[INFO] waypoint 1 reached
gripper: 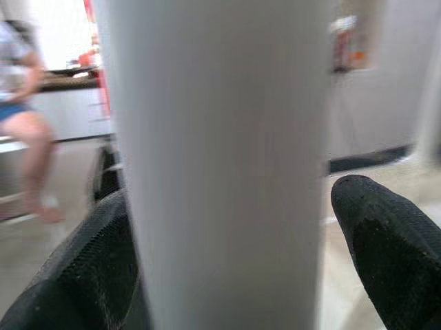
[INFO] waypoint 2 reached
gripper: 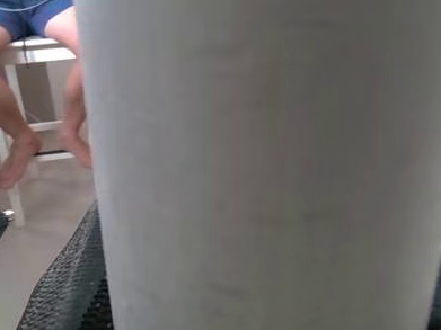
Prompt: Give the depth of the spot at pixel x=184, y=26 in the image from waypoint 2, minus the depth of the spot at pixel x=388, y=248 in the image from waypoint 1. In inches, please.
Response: -0.9 inches.

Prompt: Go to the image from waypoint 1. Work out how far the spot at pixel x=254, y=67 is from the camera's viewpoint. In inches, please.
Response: 1.7 inches.

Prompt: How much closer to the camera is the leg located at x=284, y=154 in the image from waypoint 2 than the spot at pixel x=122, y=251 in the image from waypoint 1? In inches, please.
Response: 0.8 inches.

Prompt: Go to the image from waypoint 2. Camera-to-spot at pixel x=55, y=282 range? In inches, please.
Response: 2.5 inches.

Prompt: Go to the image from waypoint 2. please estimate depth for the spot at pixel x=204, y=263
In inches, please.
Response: 2.2 inches.

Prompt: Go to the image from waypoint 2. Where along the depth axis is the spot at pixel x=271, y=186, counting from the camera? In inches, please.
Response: 2.0 inches.

